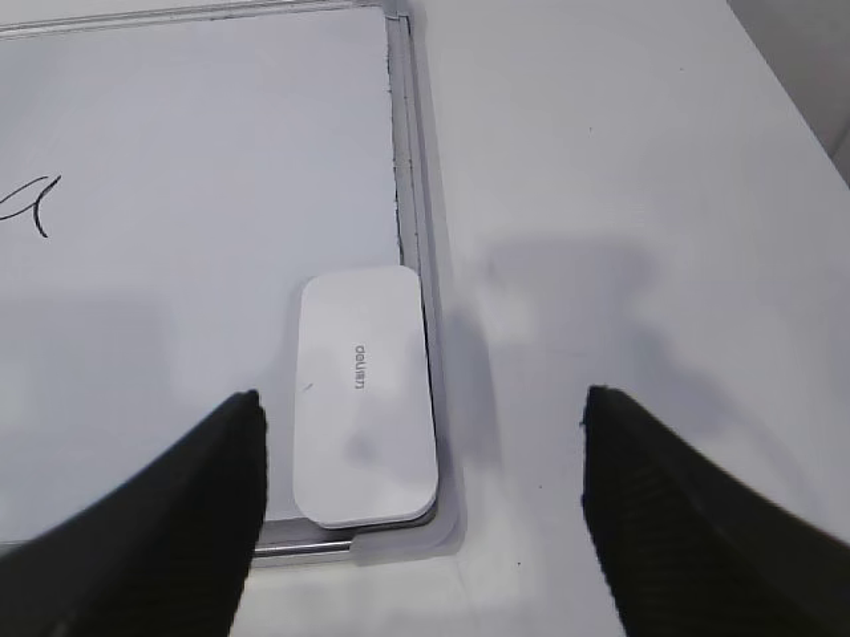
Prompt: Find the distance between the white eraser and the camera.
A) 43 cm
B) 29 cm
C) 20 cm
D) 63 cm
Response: B

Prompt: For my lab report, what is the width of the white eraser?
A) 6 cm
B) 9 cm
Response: A

